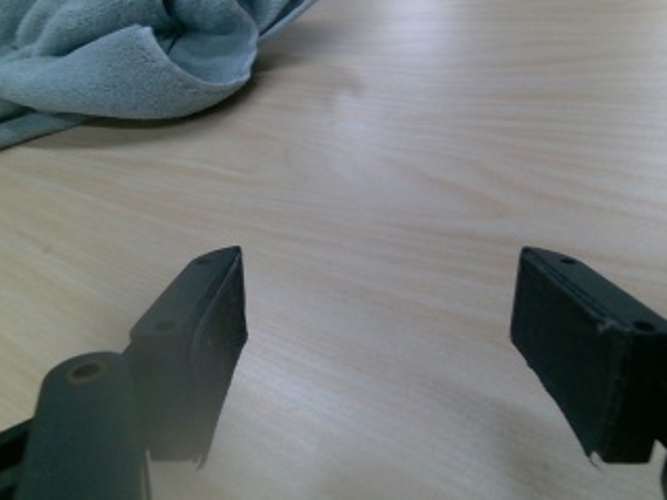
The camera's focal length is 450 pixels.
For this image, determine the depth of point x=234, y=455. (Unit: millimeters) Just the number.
141

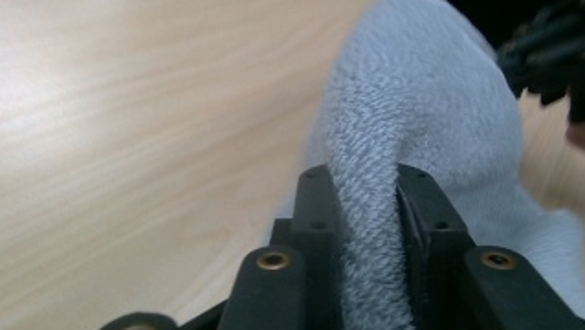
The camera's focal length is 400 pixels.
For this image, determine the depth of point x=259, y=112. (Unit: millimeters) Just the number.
289

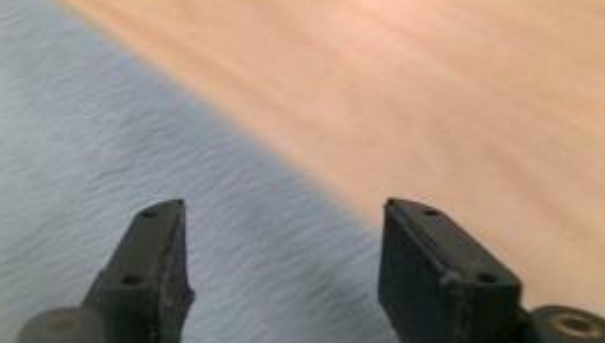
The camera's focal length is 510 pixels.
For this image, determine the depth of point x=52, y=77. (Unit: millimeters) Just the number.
216

